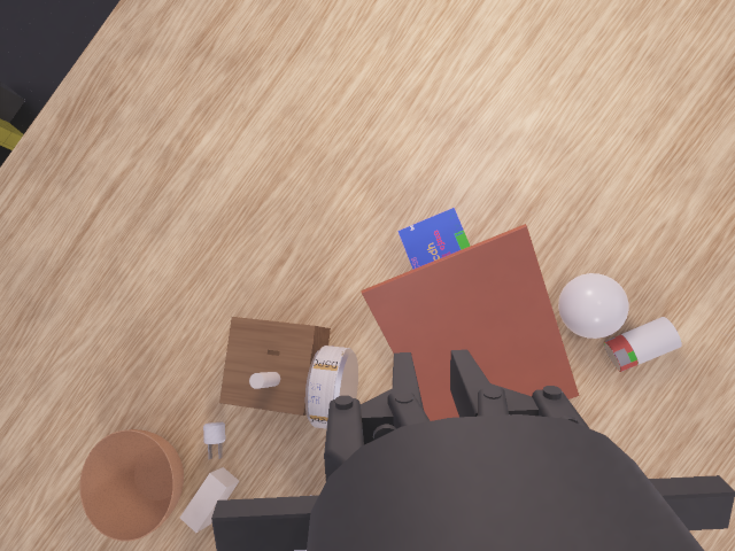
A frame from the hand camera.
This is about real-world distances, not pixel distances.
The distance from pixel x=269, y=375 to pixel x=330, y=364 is 62 mm.
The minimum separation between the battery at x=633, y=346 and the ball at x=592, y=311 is 7 mm.
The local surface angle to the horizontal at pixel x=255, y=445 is 0 deg.
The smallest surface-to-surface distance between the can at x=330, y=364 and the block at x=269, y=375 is 5 mm.
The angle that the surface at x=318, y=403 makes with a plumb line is 71 deg.
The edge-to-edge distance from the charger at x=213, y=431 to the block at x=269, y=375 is 33 mm.
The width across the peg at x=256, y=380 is 15 mm.
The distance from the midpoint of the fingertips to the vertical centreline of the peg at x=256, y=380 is 203 mm.
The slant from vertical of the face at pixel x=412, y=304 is 48 deg.
